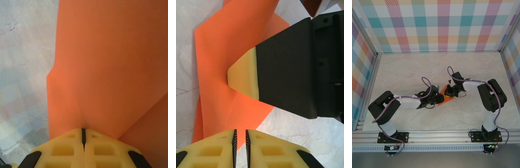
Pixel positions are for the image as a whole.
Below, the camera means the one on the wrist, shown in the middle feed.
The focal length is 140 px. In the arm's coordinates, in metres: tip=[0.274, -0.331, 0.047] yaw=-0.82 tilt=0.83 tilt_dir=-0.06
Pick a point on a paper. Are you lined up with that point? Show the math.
Paper: pixel (225, 49)
Going straight down, the gripper lands at: (219, 128)
Error right in the picture ≈ 0.002 m
Error up in the picture ≈ 0.068 m
Picture right, in the arm's axes = (cos(yaw), sin(yaw)) = (cos(-0.82), sin(-0.82)) = (0.682, -0.731)
Picture up, in the arm's axes = (-sin(yaw), cos(yaw)) = (0.731, 0.682)
Move = error right * picture right + error up * picture up = 0.002 * (0.682, -0.731) + 0.068 * (0.731, 0.682) = (0.051, 0.045) m
Goal = tip + move = (0.274, -0.331) + (0.051, 0.045) = (0.325, -0.286) m
Distance to move = sqrt(0.051^2 + 0.045^2) = 0.068 m
Lined up (within 0.02 m)? 0.068 >= 0.02, so no
